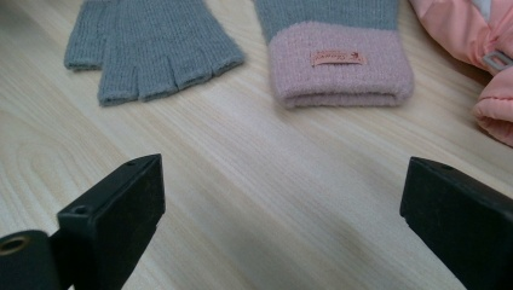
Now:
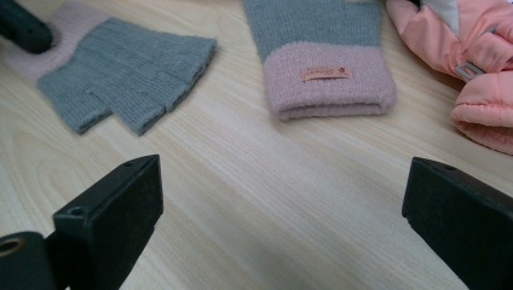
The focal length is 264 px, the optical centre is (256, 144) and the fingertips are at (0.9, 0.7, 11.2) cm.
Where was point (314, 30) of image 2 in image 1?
[326, 10]
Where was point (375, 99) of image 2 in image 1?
[391, 89]
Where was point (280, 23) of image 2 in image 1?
[288, 0]
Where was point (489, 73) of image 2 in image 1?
out of view
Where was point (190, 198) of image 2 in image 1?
[184, 190]
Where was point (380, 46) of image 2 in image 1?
[397, 30]
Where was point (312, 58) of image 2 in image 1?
[323, 41]
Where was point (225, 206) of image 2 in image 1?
[222, 200]
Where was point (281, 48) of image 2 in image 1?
[288, 28]
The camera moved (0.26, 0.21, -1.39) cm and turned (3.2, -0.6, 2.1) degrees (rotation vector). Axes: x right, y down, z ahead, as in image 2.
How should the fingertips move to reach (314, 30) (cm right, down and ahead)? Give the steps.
Same point in image 1: (326, 10)
Lens distortion: small
Without the rotation = (326, 10) rotated by (-3.2, 0.6, -2.1) degrees = (322, 25)
Shift in x = 322 - 314 = 8 px, too small to triangulate
Depth by eye ≈ 19.6 cm
Right of the camera = (x - centre x) * depth / focal length = (314 - 256) * 19.6 / 264 = 4.3 cm
Down from the camera = (y - centre y) * depth / focal length = (30 - 144) * 19.6 / 264 = -8.5 cm
Offset = (right, down, depth) - fingertips = (4.3, -8.5, 19.6) - (0.9, 0.7, 11.2) = (3.4, -9.2, 8.4) cm
If I closed now, would that point be between the fingertips? no
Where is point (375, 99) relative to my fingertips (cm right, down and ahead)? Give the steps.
Same point in image 1: (391, 89)
Lens distortion: small
Without the rotation = (391, 89) rotated by (-3.2, 0.6, -2.1) degrees = (391, 99)
Shift in x = 391 - 375 = 16 px
Pixels from centre = 391 - 256 = 135 px
Depth = (focal length * move right - pixels from centre * move ahead) / shift = (264 * 0.26 - 135 * (-1.39)) / 16 = (68.64 - (-187.65)) / 16 = 256.29 / 16 = 16.0 cm
Right of the camera = (x - centre x) * depth / focal length = (375 - 256) * 16.0 / 264 = 7.2 cm
Down from the camera = (y - centre y) * depth / focal length = (99 - 144) * 16.0 / 264 = -2.7 cm
Offset = (right, down, depth) - fingertips = (7.2, -2.7, 16.0) - (0.9, 0.7, 11.2) = (6.3, -3.4, 4.8) cm
If I closed now, would that point be between the fingertips? no
